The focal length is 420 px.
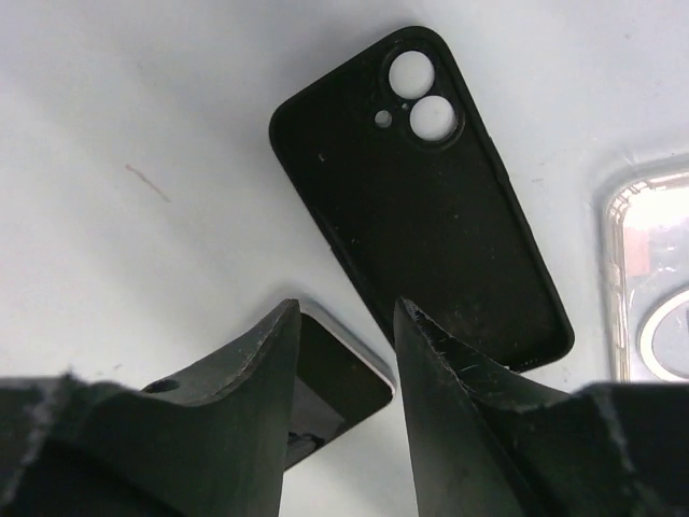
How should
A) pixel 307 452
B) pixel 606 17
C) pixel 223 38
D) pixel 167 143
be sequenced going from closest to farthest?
pixel 606 17
pixel 223 38
pixel 167 143
pixel 307 452

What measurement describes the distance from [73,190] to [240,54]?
113 mm

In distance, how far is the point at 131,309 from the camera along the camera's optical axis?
9.26 inches

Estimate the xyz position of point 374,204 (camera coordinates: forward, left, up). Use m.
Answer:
(0.177, -0.012, 0.022)

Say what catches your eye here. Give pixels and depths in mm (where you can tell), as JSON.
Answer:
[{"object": "empty black phone case", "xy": [431, 205], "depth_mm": 173}, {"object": "clear phone case", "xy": [650, 269]}]

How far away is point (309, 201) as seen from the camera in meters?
0.183

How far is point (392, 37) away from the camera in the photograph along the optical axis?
0.502 feet

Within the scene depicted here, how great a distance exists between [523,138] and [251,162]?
112 mm

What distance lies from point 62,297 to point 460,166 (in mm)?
228

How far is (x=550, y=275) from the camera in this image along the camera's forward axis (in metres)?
0.175

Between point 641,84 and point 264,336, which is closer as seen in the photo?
point 264,336

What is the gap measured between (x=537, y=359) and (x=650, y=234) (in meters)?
0.069

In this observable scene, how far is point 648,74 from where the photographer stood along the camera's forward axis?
0.471 ft

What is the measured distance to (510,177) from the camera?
0.544 feet

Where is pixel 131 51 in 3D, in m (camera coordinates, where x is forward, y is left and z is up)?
(0.178, 0.089, 0.086)

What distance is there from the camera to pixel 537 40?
0.146 m

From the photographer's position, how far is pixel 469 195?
0.551ft

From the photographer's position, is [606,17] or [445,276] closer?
[606,17]
